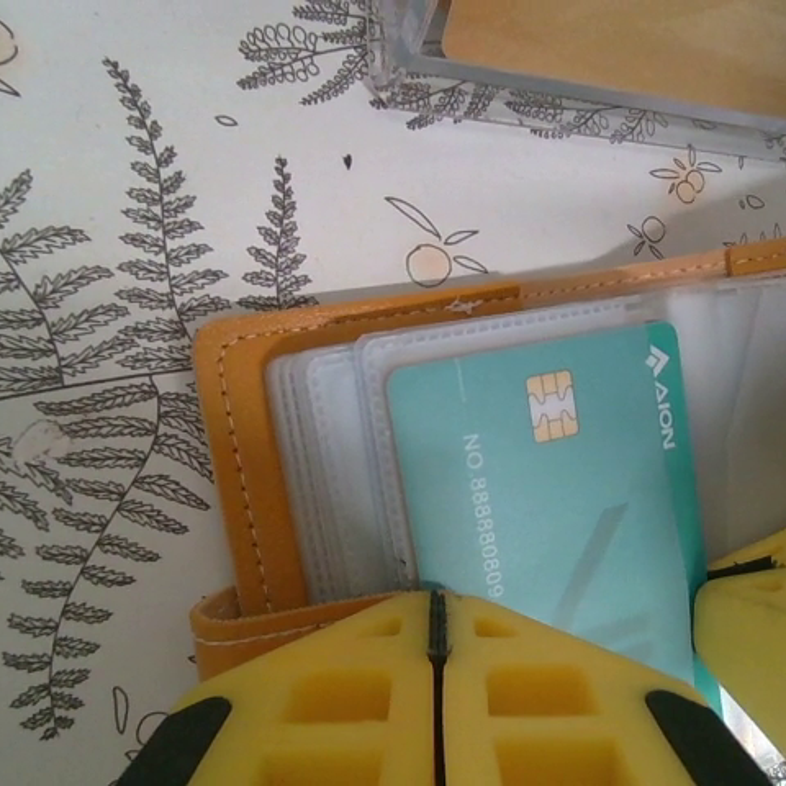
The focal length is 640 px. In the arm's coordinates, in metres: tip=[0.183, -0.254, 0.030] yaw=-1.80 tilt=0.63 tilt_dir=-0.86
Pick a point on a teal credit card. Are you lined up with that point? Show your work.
Teal credit card: at (551, 492)
Going straight down, the gripper lands at: (393, 596)
Error right in the image ≈ 0.021 m
Error up in the image ≈ 0.018 m
Image right, in the arm's axes = (cos(yaw), sin(yaw)) = (cos(-1.80), sin(-1.80)) = (-0.227, -0.974)
Image up, in the arm's axes = (-sin(yaw), cos(yaw)) = (0.974, -0.227)
Move = error right × image right + error up × image up = 0.021 × (-0.227, -0.974) + 0.018 × (0.974, -0.227) = (0.013, -0.025) m
Goal = tip + move = (0.183, -0.254) + (0.013, -0.025) = (0.196, -0.279) m
Distance to move = √(0.013² + (-0.025)²) = 0.028 m
Lined up (within 0.02 m)? 0.028 ≥ 0.02, so no
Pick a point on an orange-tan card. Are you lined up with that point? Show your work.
Orange-tan card: at (649, 41)
Going straight down, the gripper lands at: (393, 596)
Error right in the image ≈ 0.041 m
Error up in the image ≈ 0.097 m
Image right, in the arm's axes = (cos(yaw), sin(yaw)) = (cos(-1.80), sin(-1.80)) = (-0.227, -0.974)
Image up, in the arm's axes = (-sin(yaw), cos(yaw)) = (0.974, -0.227)
Move = error right × image right + error up × image up = 0.041 × (-0.227, -0.974) + 0.097 × (0.974, -0.227) = (0.085, -0.062) m
Goal = tip + move = (0.183, -0.254) + (0.085, -0.062) = (0.268, -0.316) m
Distance to move = √(0.085² + (-0.062)²) = 0.105 m
Lined up (within 0.02 m)? 0.105 ≥ 0.02, so no
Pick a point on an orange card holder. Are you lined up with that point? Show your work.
Orange card holder: at (248, 475)
Going straight down, the gripper lands at: (393, 596)
Error right in the image ≈ -0.026 m
Error up in the image ≈ 0.023 m
Image right, in the arm's axes = (cos(yaw), sin(yaw)) = (cos(-1.80), sin(-1.80)) = (-0.227, -0.974)
Image up, in the arm's axes = (-sin(yaw), cos(yaw)) = (0.974, -0.227)
Move = error right × image right + error up × image up = -0.026 × (-0.227, -0.974) + 0.023 × (0.974, -0.227) = (0.028, 0.020) m
Goal = tip + move = (0.183, -0.254) + (0.028, 0.020) = (0.211, -0.234) m
Distance to move = √(0.028² + 0.020²) = 0.034 m
Lined up (within 0.02 m)? 0.034 ≥ 0.02, so no
